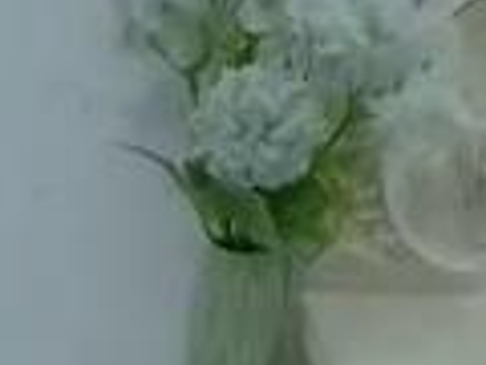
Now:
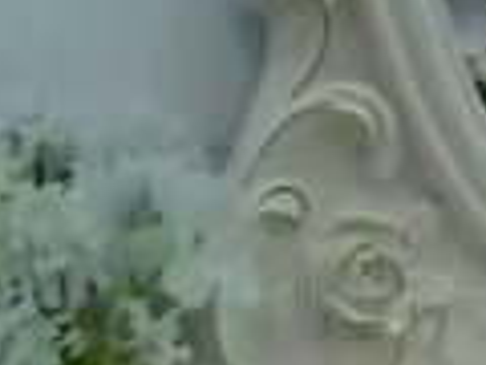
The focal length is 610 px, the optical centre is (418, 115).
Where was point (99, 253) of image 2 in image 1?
[363, 51]
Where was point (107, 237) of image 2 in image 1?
[365, 41]
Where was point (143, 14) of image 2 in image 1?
out of view
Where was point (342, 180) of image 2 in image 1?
out of view
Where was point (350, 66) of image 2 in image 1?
out of view
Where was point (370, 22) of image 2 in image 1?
out of view
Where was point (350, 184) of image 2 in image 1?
out of view
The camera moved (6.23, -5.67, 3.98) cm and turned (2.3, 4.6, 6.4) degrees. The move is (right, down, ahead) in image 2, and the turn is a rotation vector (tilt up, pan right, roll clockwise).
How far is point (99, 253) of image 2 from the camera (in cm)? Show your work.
In image 1: (363, 51)
Lens distortion: too large to triangulate
Depth ≈ 18.5 cm
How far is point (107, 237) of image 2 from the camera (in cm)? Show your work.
In image 1: (365, 41)
Lens distortion: too large to triangulate
Depth ≈ 19.0 cm
